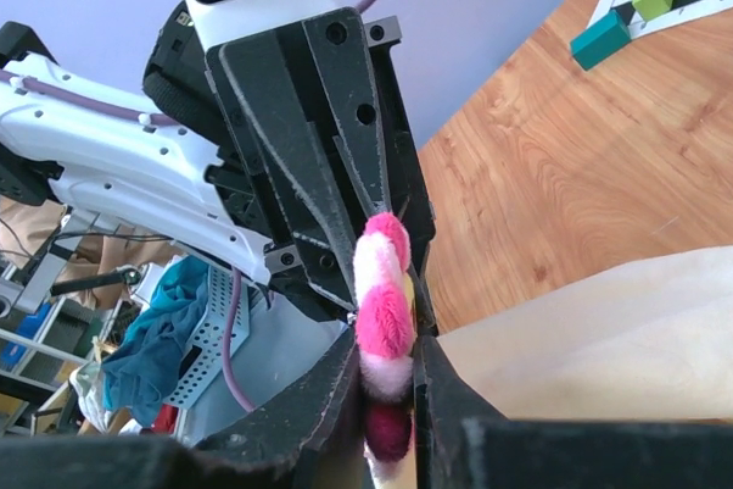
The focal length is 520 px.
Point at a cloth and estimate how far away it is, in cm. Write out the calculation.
Position in the image: (143, 365)
Opposite edges: (118, 407), (207, 268)
Apparent size = √((207 − 118)² + (407 − 268)²) = 165 px
True size ≈ 25.1 cm
Distance = focal length × true size / apparent size = 520 × 25.1 / 165 = 79.1 cm
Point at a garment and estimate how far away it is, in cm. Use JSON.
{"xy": [32, 222], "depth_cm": 77.0}
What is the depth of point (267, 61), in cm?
19.0
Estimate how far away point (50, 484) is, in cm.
3.2
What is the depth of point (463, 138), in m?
0.65
